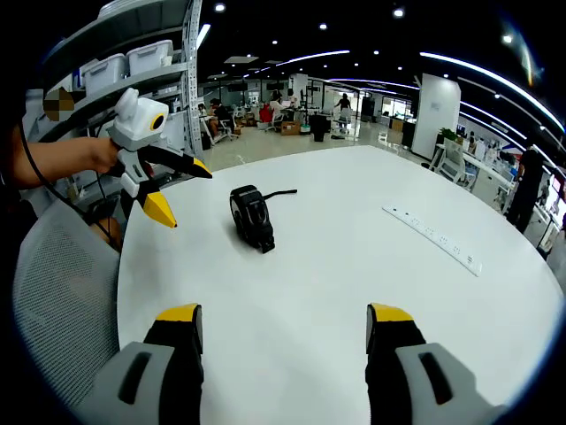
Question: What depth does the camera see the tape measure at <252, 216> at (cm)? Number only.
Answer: 27.7

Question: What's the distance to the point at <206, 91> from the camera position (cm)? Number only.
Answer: 470.0

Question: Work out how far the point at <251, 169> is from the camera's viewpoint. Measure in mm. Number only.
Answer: 591

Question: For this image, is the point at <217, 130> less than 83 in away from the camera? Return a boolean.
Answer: false

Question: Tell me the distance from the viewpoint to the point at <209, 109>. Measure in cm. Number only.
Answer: 429.8

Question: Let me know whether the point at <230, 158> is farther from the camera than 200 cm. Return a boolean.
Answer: true

